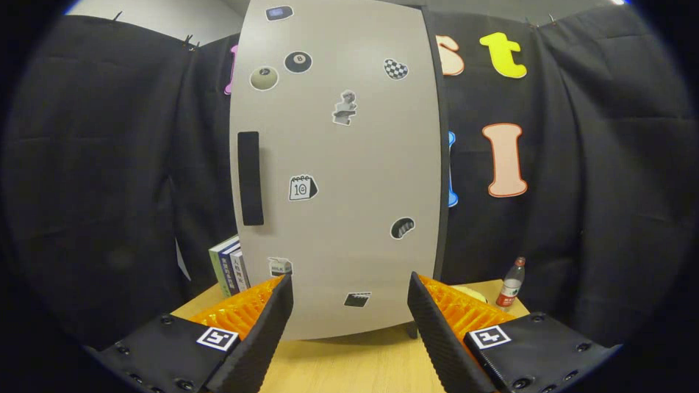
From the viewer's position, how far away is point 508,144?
0.695 m

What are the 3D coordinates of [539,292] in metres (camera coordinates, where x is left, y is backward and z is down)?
(-0.809, -0.712, 0.494)

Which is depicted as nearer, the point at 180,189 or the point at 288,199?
the point at 288,199

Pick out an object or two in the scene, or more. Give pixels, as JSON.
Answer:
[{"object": "wooden table", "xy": [348, 380]}]

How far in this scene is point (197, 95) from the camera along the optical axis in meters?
0.845

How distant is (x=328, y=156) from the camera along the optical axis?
31.9cm

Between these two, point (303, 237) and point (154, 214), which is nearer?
point (303, 237)

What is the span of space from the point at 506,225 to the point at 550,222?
0.187 m

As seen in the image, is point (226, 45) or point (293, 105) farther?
point (226, 45)

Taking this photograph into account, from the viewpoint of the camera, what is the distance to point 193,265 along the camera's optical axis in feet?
3.005

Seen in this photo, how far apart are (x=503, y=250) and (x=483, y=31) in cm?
99.7

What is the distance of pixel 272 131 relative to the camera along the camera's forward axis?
0.954 feet

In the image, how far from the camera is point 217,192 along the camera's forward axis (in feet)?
2.964

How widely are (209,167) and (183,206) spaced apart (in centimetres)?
24.6

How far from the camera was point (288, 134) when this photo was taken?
29.8 centimetres

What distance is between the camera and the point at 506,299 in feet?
1.749

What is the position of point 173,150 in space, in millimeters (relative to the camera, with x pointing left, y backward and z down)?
(810, -868, -229)

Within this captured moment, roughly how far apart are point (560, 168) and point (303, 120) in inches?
34.05
